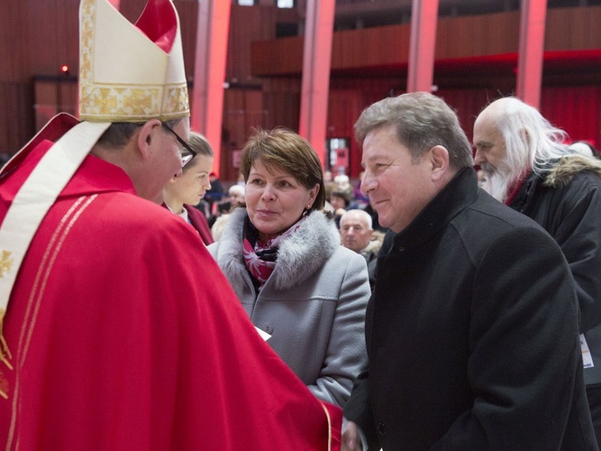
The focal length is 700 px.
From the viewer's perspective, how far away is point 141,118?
5.12 ft

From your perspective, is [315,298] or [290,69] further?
[290,69]

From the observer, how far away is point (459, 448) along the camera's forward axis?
4.90 ft

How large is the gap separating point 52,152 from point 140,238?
30 cm

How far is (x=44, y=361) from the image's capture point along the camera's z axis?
4.48 ft

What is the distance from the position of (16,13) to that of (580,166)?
16159 mm

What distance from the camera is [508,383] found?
144 centimetres

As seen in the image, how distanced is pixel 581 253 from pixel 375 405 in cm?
116

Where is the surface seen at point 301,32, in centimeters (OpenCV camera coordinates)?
(2, -515, 1886)

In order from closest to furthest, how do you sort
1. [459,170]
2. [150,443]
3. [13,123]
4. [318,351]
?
[150,443]
[459,170]
[318,351]
[13,123]

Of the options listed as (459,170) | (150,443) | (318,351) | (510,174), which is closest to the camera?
(150,443)

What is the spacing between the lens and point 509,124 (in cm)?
280

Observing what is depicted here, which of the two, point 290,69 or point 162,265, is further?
point 290,69

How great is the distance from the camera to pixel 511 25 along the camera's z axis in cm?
1647

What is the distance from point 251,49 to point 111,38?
57.9 ft

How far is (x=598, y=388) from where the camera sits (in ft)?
8.75

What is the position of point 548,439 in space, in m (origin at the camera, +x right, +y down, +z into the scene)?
(0.51, 0.44, 1.44)

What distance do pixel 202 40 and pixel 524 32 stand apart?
21.3 ft

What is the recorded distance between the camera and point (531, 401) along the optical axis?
55.9 inches

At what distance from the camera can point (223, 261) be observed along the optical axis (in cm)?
226

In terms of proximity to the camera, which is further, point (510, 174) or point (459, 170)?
point (510, 174)

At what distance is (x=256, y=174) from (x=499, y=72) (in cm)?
1791

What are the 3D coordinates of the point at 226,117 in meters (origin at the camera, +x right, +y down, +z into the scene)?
(-1.92, -2.80, 18.30)
